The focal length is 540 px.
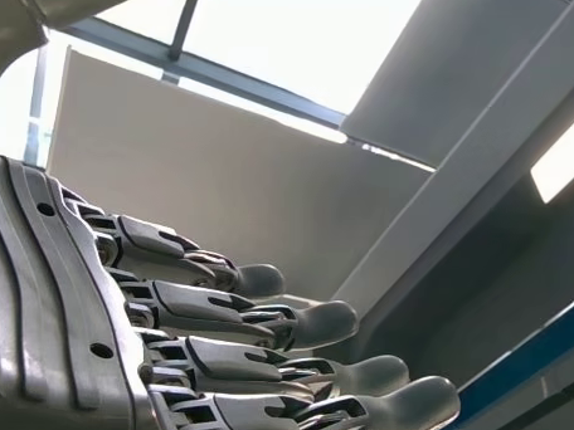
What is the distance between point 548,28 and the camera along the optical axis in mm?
2756

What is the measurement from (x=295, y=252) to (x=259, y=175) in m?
0.72

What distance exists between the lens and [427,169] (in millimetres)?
3352

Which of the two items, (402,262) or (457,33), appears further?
(402,262)

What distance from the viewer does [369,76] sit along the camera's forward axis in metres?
3.07

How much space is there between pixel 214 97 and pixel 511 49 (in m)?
1.64

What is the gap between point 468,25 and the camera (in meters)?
2.76

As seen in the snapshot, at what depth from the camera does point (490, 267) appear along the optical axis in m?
3.62

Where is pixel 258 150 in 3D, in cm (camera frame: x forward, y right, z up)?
(315.0, -15.5, 37.6)

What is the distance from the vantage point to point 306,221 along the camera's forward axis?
3565mm

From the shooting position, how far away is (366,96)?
3037mm

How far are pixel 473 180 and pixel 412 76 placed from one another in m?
0.86

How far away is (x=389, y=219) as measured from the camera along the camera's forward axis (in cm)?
361.1

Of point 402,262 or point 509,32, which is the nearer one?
point 509,32

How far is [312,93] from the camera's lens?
10.306ft

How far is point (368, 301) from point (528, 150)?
1711mm

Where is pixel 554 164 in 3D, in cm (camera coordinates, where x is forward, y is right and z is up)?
(205.2, 106.2, 20.2)

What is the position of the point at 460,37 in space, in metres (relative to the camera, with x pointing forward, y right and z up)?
(2.800, 0.930, 0.958)

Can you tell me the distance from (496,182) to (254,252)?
165.0 centimetres

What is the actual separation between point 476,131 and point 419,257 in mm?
1102
